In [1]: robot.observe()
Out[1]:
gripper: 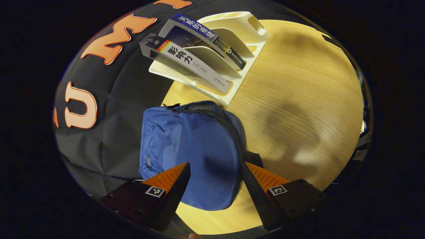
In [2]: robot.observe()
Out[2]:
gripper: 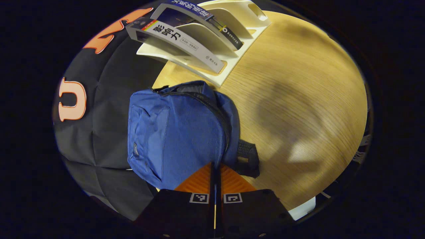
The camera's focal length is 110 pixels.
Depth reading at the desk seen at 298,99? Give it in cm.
Approx. 12.7 cm.
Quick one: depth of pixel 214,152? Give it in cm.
Approx. 16.2 cm.
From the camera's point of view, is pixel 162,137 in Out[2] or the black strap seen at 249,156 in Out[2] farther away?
Pixel 162,137 in Out[2].
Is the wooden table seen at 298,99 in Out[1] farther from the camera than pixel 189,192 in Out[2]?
Yes.
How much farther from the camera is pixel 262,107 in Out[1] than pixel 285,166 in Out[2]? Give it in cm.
8.2 cm.
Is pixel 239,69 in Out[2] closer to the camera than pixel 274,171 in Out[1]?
No.
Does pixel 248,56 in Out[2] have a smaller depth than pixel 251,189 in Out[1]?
No.
